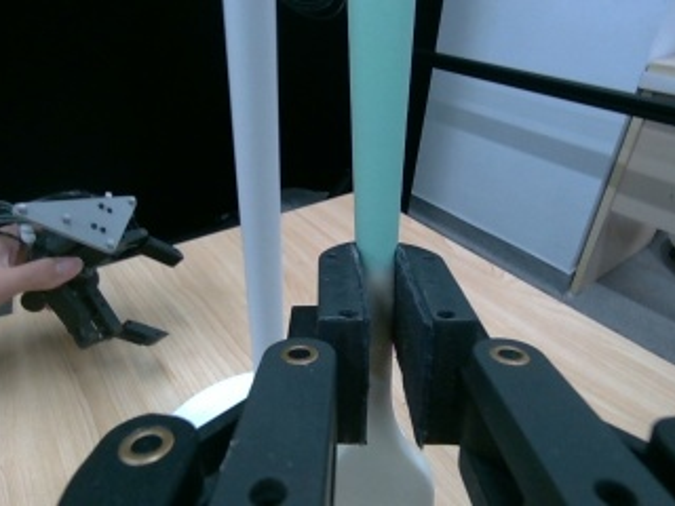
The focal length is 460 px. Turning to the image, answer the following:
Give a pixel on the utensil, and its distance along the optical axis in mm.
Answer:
(380, 135), 86 mm

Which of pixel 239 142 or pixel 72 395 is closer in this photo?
pixel 239 142

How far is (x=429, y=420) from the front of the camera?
81mm

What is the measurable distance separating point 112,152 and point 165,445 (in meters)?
1.499

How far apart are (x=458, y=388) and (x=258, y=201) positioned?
0.459 feet

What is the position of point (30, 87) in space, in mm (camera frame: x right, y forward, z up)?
(-773, 1143, 417)

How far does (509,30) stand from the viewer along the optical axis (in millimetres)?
1436

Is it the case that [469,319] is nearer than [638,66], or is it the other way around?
[469,319]

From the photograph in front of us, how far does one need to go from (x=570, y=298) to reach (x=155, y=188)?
142.8 cm

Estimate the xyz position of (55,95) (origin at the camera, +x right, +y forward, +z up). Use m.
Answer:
(-0.737, 1.188, 0.412)

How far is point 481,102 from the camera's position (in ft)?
5.215

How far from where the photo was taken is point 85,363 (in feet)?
1.397

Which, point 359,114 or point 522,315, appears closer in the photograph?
point 359,114

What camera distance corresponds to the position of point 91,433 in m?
0.364

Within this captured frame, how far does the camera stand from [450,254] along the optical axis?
61.6 cm

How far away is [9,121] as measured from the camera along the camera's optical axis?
114.9 cm

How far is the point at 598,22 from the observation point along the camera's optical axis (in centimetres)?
122.7

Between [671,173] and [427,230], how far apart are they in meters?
0.961
